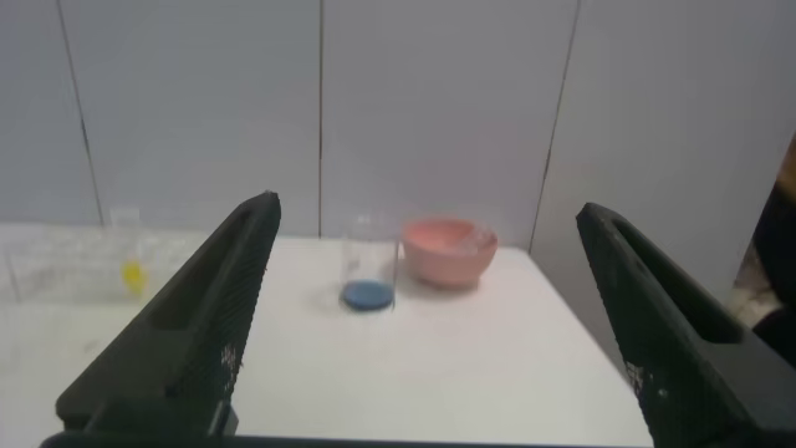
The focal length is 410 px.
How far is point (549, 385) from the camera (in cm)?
42.9
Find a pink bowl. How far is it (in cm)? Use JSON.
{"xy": [449, 266], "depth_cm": 56.0}
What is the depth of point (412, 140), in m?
0.698
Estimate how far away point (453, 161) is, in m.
0.714
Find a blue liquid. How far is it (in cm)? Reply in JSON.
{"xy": [368, 294], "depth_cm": 53.2}
